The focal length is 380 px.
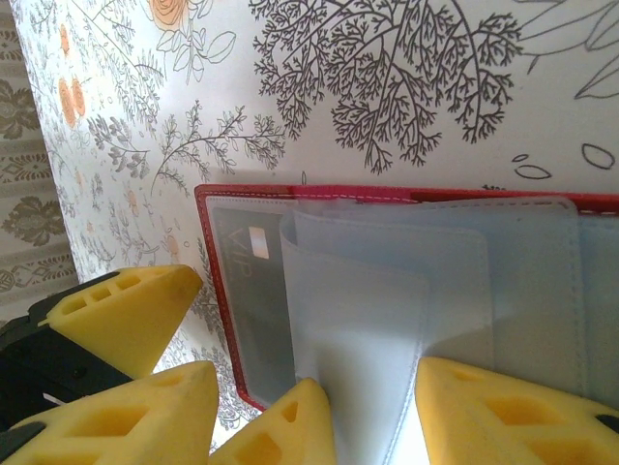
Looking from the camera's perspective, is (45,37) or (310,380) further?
(45,37)

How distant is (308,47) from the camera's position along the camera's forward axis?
0.104 metres

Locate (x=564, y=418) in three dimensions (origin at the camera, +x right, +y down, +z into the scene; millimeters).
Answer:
(42, 31, 63)

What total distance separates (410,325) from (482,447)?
0.116 feet

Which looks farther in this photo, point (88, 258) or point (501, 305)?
point (88, 258)

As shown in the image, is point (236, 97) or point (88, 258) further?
point (88, 258)

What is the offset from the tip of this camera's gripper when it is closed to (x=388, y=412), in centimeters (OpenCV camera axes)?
(2.0, 1.5, 1.1)

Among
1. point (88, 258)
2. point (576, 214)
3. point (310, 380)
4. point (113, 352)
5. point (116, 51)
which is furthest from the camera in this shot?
point (88, 258)

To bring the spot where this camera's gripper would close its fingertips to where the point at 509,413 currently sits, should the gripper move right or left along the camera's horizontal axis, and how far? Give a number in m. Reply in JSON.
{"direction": "right", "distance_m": 0.037}

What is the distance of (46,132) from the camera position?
1.314 feet

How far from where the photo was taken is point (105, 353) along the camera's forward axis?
169 millimetres

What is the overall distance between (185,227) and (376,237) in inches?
5.08

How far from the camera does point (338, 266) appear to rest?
0.343 feet

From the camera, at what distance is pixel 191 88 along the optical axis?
6.14 inches

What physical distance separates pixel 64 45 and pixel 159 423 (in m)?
0.313

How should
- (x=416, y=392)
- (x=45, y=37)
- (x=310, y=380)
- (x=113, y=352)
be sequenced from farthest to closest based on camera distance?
(x=45, y=37) > (x=113, y=352) > (x=310, y=380) > (x=416, y=392)

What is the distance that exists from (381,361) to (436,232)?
41 mm

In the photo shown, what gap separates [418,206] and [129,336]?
149mm

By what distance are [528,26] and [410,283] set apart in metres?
0.056

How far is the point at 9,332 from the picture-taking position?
0.498 feet

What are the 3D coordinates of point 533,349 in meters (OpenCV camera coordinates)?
(0.045, 0.024, 0.076)

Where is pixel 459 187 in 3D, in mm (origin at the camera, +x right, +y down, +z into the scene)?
(32, -10, 82)

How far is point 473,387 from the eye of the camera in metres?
0.074

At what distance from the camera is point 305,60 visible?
0.106 m

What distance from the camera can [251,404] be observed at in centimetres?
18.4

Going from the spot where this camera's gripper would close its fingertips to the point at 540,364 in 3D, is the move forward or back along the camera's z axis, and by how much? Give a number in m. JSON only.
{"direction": "back", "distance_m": 0.018}

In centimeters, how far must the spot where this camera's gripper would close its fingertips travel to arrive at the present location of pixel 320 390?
2.4
